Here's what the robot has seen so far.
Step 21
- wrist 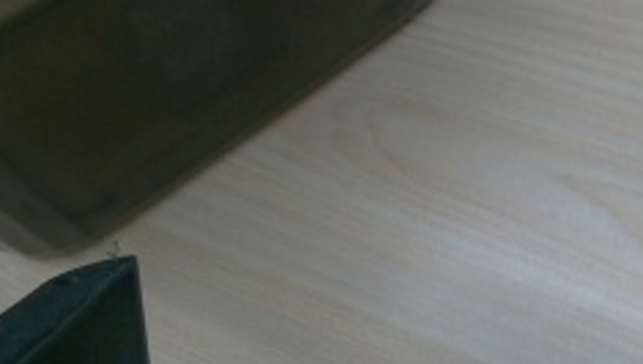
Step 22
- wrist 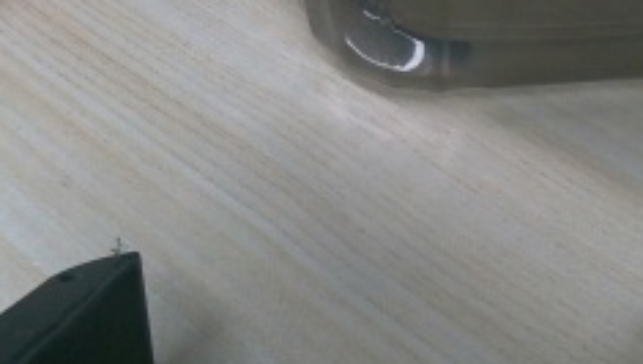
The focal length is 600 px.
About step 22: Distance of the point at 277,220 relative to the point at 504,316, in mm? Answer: 44 millimetres
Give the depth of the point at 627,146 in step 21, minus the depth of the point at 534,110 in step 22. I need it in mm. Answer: 77 millimetres
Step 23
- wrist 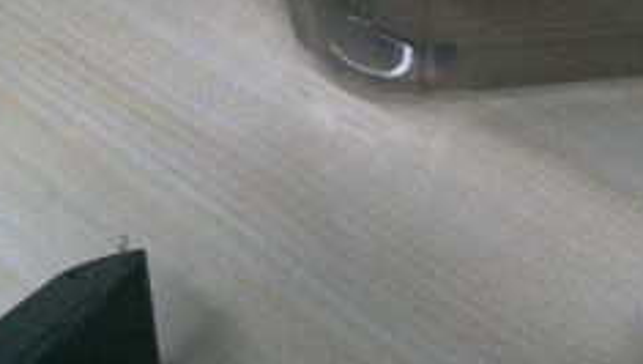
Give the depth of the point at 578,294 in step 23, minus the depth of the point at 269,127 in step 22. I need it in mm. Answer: -24 millimetres
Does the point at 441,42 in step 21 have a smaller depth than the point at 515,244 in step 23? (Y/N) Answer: N
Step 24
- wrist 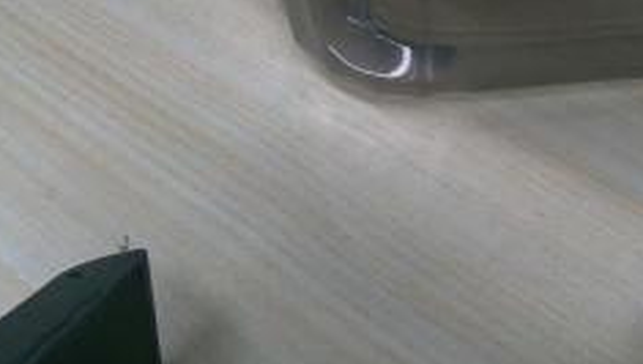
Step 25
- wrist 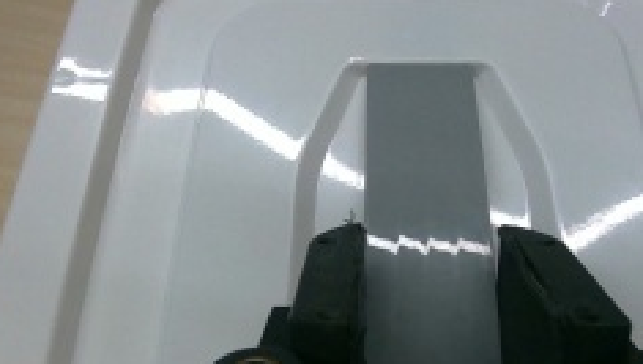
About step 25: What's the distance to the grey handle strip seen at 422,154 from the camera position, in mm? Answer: 117 millimetres
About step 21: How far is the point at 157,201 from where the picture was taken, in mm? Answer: 207 millimetres
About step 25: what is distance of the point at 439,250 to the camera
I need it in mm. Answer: 98 millimetres
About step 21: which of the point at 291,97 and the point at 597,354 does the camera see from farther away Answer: The point at 291,97
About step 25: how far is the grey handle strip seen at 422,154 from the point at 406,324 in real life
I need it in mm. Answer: 39 millimetres
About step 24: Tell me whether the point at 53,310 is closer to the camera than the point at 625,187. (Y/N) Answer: Y
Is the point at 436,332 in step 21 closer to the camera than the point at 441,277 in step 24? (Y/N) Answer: N
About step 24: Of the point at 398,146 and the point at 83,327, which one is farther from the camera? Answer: The point at 398,146
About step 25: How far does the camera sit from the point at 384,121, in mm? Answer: 127 millimetres
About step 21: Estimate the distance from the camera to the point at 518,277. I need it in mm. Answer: 176 millimetres
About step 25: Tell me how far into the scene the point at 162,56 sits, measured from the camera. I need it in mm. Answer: 184 millimetres
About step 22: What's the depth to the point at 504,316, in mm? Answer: 97 millimetres
